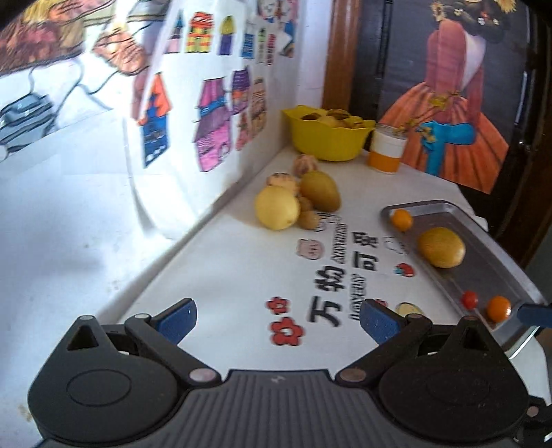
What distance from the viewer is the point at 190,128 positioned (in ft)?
0.766

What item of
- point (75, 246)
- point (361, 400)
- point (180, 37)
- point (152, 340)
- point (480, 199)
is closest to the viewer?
point (361, 400)

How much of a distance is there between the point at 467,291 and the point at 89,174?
0.396m

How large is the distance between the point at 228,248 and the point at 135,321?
204mm

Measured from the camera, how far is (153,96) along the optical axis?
0.169 m

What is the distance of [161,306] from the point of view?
20.2cm

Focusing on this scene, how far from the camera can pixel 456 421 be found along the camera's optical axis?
0.034 m

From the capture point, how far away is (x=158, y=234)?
0.775 ft

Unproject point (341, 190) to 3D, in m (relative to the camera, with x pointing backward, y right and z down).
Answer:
(-0.450, 0.115, -0.088)

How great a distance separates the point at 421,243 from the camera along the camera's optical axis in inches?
11.87

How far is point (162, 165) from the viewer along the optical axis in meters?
0.213

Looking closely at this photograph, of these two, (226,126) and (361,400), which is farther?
(226,126)

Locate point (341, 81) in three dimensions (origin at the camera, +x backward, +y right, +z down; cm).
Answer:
(-56.6, 16.8, -41.3)

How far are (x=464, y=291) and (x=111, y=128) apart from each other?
414 millimetres

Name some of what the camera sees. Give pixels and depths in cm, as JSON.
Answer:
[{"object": "metal tray", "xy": [483, 237], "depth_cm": 34.8}, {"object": "green-brown pear", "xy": [319, 191], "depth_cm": 36.3}, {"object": "orange-and-white cup", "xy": [386, 151], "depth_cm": 51.5}, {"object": "small red fruit", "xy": [469, 299], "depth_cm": 23.6}, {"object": "big yellow fruit", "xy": [441, 246], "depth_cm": 27.8}, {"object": "yellow lemon", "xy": [276, 207], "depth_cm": 31.0}]

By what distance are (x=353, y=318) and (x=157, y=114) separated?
0.261 meters

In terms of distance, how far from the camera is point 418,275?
29.0cm

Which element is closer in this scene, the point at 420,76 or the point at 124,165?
the point at 124,165
